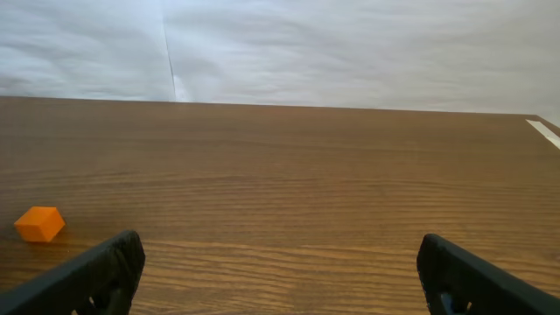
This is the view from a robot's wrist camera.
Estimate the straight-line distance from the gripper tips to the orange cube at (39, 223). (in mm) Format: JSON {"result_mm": 318}
